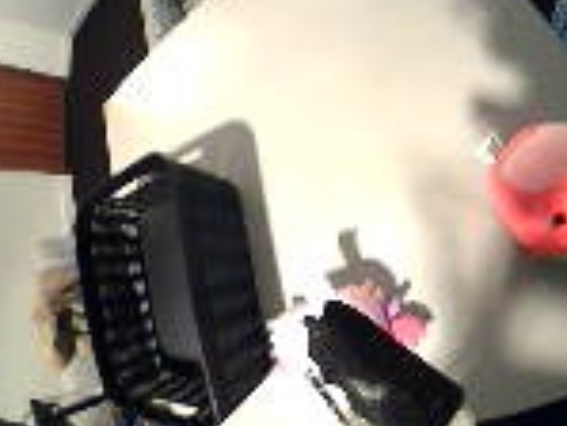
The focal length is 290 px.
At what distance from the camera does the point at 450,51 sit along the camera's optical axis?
299mm

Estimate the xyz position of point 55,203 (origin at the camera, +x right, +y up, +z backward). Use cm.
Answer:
(-220.9, 15.2, -232.4)

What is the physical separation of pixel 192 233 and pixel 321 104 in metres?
0.238

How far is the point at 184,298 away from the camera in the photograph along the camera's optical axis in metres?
0.478

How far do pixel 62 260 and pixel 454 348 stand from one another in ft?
4.280

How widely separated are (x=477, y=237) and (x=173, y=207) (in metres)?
0.469

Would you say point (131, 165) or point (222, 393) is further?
point (131, 165)

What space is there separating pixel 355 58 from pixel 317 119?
9.8 cm

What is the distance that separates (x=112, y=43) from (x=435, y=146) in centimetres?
306.9

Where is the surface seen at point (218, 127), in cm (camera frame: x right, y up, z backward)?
(-10.5, 14.4, -46.5)

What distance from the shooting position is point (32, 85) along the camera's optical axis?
7.624ft

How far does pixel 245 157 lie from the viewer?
43.5 centimetres

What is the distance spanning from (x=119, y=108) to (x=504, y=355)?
857mm

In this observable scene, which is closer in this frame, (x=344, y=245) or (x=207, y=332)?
(x=207, y=332)

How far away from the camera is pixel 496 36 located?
0.270 metres

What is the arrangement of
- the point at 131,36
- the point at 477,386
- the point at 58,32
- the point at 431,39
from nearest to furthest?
the point at 477,386 → the point at 431,39 → the point at 131,36 → the point at 58,32

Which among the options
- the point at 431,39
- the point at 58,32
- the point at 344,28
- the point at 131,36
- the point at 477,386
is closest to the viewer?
the point at 477,386

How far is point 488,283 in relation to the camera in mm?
269

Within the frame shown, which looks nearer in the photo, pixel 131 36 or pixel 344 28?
pixel 344 28

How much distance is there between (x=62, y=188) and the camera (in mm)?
2437

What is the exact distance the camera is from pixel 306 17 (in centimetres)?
39.7

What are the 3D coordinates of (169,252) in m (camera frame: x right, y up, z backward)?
(-0.210, -0.071, -0.502)

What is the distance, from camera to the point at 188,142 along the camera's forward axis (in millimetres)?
498
